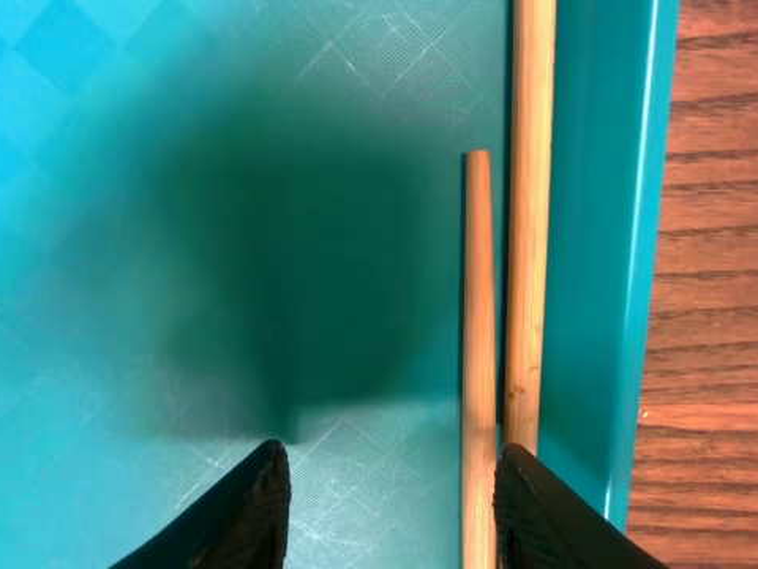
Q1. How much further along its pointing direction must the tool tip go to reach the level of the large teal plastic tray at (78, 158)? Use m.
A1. ~0.023 m

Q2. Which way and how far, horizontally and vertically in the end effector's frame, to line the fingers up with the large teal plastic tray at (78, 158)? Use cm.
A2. left 5.8 cm, up 5.3 cm

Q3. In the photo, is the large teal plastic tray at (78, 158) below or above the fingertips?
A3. above

